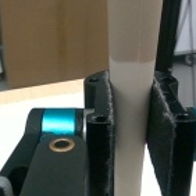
camera to the spot at <55, 48> distance pls
Answer in mm. Format: JSON
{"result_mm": 2068}
Between the spatula handle at <135, 52> and the spot at <38, 164>, what's closest to the camera? Format: JSON
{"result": "spot at <38, 164>"}
Give the depth of the spot at <67, 13> relative to the camera. Answer in mm. Format: JSON
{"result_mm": 1981}
Give an estimate of the distance between the spatula handle at <135, 52> and the spot at <167, 4>. Answer in mm. Format: JSON
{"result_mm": 1467}
From where this photo was taken, how far away is the spot at <55, 128>? Answer in mm. Format: JSON
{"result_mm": 83}
